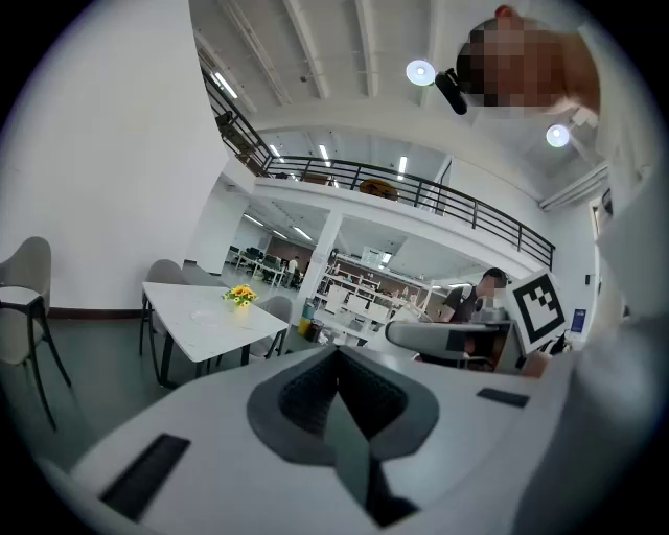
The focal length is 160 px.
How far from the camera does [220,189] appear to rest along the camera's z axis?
3.663 metres

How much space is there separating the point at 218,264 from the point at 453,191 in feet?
21.785

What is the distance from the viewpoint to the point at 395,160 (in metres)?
4.704

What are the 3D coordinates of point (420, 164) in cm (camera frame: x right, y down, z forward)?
(284.4, -348.2, 435.2)

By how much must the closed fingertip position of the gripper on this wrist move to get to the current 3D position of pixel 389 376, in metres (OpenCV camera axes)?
(0.017, -0.003, -0.046)

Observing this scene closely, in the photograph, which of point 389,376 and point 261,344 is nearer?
point 389,376

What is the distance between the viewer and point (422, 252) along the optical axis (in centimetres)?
354.6

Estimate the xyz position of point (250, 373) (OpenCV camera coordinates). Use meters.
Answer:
(-0.042, 0.051, 0.064)

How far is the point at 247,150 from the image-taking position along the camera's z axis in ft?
10.569

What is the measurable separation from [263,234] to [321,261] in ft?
14.264

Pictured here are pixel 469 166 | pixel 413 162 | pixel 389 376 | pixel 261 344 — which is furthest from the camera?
pixel 413 162

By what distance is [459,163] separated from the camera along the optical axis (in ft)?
9.281

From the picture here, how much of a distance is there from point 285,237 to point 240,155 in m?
3.025

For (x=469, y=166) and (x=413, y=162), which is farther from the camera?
(x=413, y=162)

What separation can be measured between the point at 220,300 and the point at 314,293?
2.007m

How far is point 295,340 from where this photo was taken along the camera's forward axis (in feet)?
7.811

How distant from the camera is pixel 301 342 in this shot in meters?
2.379

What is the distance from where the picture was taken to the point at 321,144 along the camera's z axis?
16.530 ft

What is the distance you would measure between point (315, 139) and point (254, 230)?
167.96 inches

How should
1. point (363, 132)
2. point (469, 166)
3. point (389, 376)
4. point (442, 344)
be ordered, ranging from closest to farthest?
point (389, 376) < point (442, 344) < point (469, 166) < point (363, 132)

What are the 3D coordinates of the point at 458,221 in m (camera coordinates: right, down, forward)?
(2.502, -0.972, 2.682)

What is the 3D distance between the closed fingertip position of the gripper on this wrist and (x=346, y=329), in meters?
2.823

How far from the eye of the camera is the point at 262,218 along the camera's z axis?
5313 mm

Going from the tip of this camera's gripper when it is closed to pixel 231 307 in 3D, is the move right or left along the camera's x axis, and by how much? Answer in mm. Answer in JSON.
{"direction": "left", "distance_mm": 639}

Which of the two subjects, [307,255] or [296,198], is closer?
[296,198]

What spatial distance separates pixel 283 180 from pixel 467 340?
12.800ft

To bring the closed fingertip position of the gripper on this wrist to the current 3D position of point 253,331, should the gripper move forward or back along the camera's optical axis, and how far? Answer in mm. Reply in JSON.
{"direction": "forward", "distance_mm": 657}
